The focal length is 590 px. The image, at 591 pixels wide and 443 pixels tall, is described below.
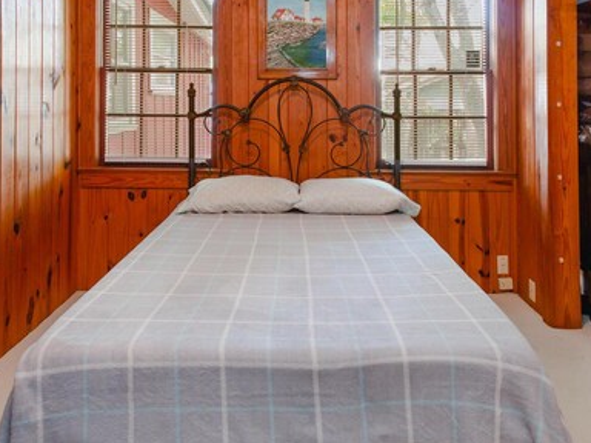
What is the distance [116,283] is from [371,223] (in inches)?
55.8

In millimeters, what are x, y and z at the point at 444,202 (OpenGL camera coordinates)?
(891, 110, -3725)

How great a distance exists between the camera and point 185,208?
2.97m

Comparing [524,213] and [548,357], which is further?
[524,213]

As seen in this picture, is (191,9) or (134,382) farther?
(191,9)

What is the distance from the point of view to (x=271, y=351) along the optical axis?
3.72ft

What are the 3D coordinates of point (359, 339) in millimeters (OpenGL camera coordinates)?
(126, -237, -1191)

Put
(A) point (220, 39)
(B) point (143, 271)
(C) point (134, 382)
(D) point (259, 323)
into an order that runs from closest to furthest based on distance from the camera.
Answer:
1. (C) point (134, 382)
2. (D) point (259, 323)
3. (B) point (143, 271)
4. (A) point (220, 39)

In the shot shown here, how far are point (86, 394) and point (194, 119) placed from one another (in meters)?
2.69

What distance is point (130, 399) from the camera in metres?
1.07

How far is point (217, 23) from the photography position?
11.9 ft

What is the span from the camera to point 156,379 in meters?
1.08

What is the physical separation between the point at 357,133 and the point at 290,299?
2387mm

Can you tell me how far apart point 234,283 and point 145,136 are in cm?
235

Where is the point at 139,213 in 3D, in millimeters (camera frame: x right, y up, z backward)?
(-974, 54, -3586)

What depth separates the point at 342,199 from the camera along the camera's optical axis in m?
2.99

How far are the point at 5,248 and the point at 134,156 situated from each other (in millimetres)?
1317

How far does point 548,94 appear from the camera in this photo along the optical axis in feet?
10.6

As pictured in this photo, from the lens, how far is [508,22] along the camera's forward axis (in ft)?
12.3

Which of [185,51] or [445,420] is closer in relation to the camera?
[445,420]

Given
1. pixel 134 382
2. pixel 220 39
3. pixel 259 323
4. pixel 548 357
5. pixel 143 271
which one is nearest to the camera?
pixel 134 382

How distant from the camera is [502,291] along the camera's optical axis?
12.4 feet

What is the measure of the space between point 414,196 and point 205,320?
2630 millimetres
